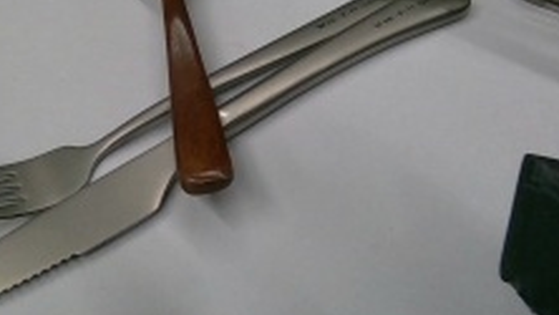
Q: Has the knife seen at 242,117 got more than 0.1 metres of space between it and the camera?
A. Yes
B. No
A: A.
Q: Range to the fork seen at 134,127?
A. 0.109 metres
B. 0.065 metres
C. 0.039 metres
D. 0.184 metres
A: D.
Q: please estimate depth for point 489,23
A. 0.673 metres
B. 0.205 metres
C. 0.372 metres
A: B.
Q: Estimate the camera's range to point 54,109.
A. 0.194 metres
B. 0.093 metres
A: A.
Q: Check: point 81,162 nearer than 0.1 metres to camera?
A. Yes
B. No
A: B.
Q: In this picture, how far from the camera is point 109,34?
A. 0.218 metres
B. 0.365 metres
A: A.
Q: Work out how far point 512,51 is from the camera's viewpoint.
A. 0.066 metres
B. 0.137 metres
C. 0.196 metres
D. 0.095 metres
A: C.
